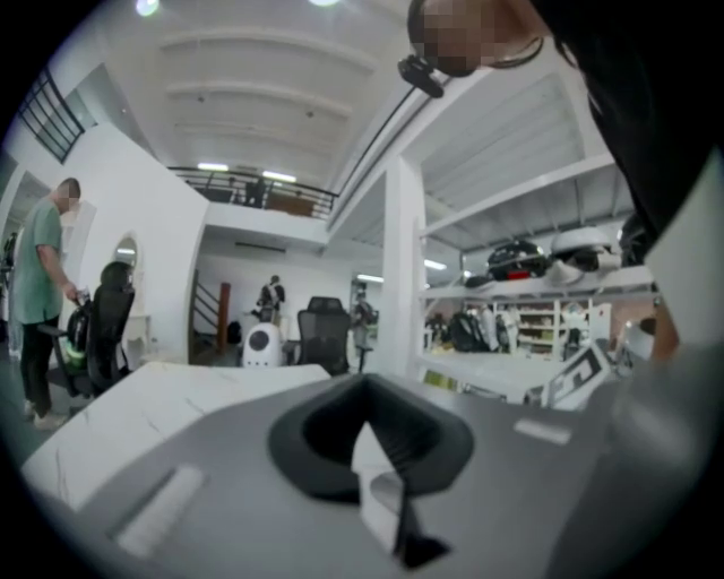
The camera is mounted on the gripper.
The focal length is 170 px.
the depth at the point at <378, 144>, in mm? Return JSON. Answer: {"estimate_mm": 1397}
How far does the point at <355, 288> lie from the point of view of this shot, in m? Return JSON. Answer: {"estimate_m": 5.261}
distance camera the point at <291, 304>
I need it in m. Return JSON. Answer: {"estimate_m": 4.004}
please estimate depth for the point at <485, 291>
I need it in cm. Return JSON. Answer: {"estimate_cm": 64.6}
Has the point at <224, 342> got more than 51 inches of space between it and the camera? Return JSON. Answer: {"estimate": true}
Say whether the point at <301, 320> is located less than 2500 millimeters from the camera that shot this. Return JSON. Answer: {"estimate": true}
